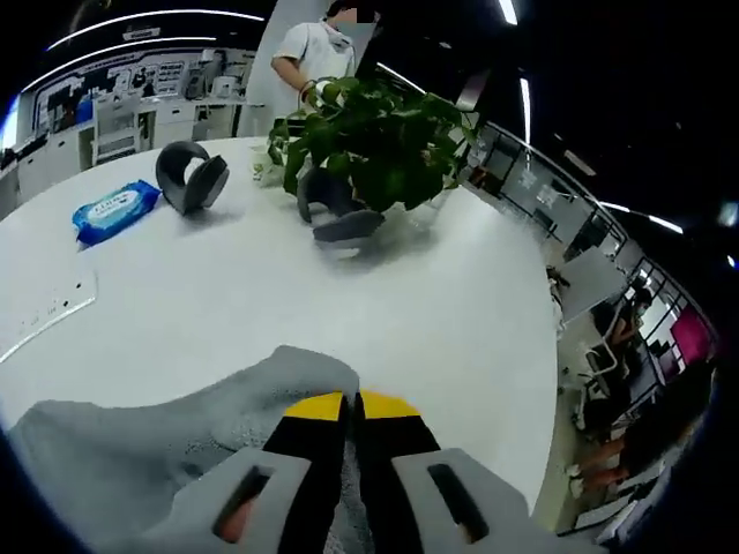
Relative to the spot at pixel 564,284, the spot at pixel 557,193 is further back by 330 cm.
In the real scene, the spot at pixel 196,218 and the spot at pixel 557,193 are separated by 655 cm, point to point.
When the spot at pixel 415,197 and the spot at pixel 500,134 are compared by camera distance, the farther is the spot at pixel 500,134.
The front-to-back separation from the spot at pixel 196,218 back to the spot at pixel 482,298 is 11 cm.
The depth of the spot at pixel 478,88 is 104 cm.
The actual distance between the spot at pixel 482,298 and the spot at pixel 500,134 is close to 638 cm.
